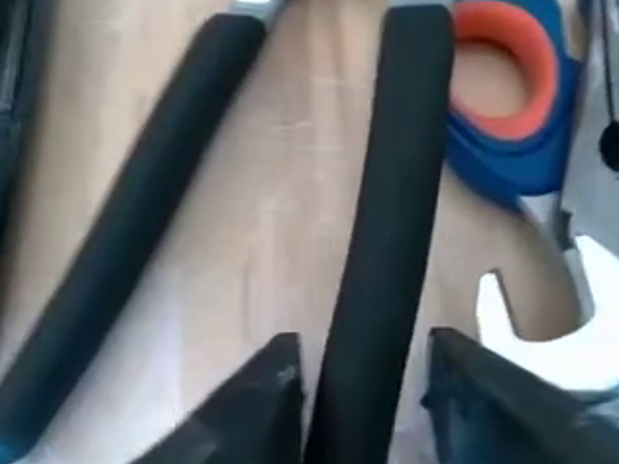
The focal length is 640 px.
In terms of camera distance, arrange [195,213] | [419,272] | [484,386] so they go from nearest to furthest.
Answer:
[484,386], [419,272], [195,213]

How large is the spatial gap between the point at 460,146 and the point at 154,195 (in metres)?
0.059

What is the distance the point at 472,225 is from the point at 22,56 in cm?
9.7

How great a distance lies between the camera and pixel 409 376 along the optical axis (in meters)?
0.111

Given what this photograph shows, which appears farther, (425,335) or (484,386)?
(425,335)

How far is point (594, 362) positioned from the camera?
0.092 meters

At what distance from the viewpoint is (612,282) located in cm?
10.0

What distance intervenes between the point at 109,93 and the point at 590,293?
4.09 inches

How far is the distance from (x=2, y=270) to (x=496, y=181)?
9.5cm

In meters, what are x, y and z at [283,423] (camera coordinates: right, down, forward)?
(-0.003, 0.025, 0.081)

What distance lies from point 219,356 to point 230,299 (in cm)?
1.1

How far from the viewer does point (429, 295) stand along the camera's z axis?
0.119m

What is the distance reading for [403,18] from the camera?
122 mm

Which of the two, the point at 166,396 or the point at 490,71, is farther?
the point at 490,71

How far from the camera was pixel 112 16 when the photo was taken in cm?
14.9

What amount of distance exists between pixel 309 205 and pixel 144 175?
0.032 metres

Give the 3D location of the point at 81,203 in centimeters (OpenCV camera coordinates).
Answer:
(-4.6, -0.6, 12.7)

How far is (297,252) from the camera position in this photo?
122 millimetres

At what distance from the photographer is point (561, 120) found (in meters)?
0.124

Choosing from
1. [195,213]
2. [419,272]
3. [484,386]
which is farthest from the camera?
[195,213]

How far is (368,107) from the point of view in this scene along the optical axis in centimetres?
13.8

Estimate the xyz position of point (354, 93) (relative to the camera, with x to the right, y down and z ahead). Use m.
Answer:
(0.010, -0.030, 0.139)
